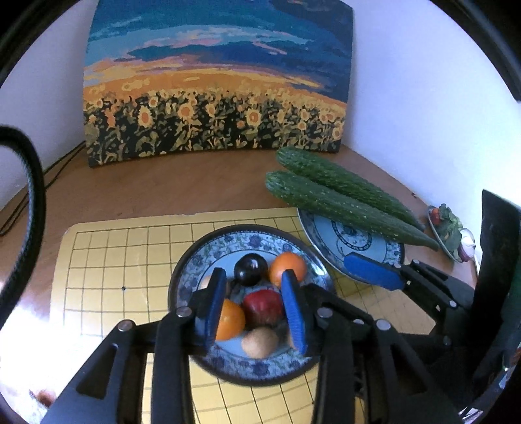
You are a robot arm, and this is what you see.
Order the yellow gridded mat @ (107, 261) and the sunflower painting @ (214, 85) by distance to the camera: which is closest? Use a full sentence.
Of the yellow gridded mat @ (107, 261) and the sunflower painting @ (214, 85), the shallower in depth is the yellow gridded mat.
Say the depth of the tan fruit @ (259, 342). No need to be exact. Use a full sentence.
Seen from the camera, the tan fruit @ (259, 342) lies at a depth of 12 centimeters.
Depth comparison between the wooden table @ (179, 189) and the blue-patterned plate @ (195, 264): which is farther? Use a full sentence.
Of the wooden table @ (179, 189) and the blue-patterned plate @ (195, 264), the one with the larger depth is the wooden table.
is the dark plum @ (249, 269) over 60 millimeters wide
no
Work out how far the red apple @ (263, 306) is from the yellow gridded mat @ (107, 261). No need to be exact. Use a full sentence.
The straight-line distance between the red apple @ (263, 306) and the yellow gridded mat @ (107, 261) is 15 centimeters.
